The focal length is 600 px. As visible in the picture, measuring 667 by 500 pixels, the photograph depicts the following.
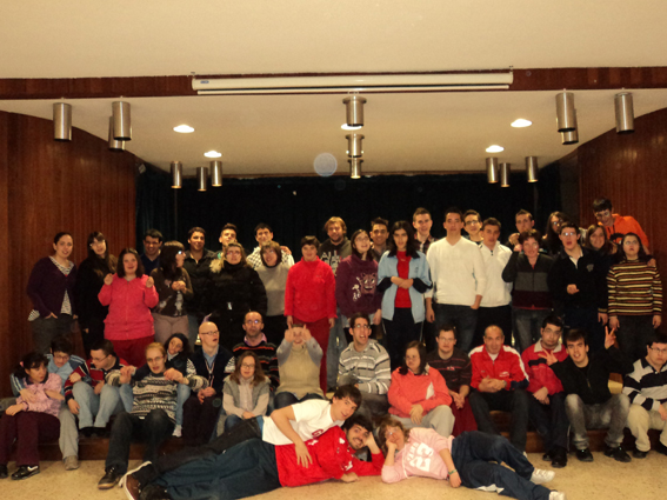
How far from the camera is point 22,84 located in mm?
4640

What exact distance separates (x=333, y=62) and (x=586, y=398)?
2959mm

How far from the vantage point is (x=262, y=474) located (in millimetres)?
3522

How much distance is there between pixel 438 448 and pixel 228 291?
2.15 meters

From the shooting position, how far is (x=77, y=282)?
5.11 m

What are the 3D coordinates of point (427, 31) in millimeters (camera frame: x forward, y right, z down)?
(3741, 583, -1348)

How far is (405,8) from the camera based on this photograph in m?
3.42

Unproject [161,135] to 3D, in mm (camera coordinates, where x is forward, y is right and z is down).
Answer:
(6301, -1752, -1163)

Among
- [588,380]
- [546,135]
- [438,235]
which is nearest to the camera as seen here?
[588,380]

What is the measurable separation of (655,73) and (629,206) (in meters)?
1.66

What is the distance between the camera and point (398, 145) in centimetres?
687

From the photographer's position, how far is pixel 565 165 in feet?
25.2

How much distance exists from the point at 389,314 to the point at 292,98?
6.31ft

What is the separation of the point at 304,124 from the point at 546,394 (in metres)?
3.33

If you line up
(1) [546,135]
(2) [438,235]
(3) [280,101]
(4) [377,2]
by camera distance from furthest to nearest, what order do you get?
(2) [438,235] > (1) [546,135] > (3) [280,101] > (4) [377,2]

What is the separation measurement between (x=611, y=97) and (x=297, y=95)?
8.31 ft

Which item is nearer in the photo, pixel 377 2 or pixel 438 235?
pixel 377 2

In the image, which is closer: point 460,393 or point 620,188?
point 460,393

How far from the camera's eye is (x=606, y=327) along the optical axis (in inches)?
187

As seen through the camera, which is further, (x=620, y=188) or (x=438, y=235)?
(x=438, y=235)

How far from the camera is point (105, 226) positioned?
6.60 metres

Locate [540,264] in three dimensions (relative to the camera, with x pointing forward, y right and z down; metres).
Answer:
(4.78, 1.67, 0.11)

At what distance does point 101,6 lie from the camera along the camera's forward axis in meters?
3.39
